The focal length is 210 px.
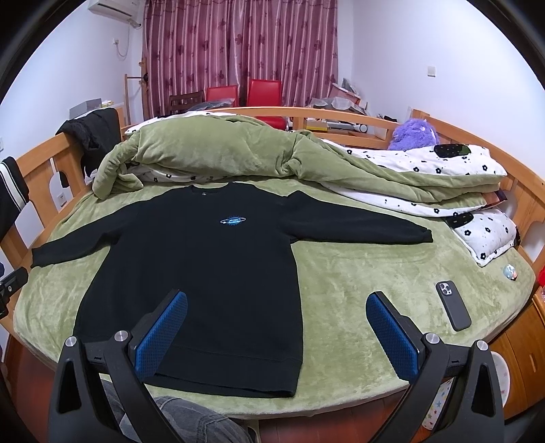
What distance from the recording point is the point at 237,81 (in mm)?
1821

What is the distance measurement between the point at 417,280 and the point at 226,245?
0.487 metres

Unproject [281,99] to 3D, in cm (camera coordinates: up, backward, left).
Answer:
(154.4, -208.7, -5.5)

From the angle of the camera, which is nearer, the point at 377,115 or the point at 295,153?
the point at 295,153

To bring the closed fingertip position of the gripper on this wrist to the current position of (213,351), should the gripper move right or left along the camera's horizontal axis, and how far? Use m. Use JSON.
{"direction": "left", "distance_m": 0.107}

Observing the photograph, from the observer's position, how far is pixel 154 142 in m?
0.680

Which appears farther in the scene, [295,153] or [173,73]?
[173,73]

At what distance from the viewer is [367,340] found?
0.322 meters

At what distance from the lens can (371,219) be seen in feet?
1.995

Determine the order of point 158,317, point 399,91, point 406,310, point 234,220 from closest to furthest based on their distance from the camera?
point 158,317 < point 406,310 < point 234,220 < point 399,91

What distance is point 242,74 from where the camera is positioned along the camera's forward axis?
1823 mm

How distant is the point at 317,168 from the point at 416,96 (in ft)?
3.990

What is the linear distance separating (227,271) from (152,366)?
0.383 m

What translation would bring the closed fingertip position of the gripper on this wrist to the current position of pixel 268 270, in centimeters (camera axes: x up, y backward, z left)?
(-4.5, -32.0, 1.9)

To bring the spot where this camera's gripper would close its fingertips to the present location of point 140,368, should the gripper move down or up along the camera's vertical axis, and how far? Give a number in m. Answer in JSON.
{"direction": "down", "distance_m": 0.018}

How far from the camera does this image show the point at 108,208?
65.6 cm

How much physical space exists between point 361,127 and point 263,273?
2.091 m

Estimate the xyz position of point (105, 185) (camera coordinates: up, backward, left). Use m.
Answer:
(0.203, -0.669, 0.745)

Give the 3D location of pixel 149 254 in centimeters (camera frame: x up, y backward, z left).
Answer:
(-5.6, -47.1, 33.1)

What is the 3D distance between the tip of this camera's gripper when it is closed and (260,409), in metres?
0.259

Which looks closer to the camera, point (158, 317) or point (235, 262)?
point (158, 317)

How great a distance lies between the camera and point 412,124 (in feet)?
3.283

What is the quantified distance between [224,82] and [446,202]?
91.58 inches

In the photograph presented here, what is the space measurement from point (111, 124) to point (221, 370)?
4.022 ft

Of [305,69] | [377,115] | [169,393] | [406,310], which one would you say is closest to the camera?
[169,393]

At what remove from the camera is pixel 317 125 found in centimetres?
165.9

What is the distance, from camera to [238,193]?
2.333 ft
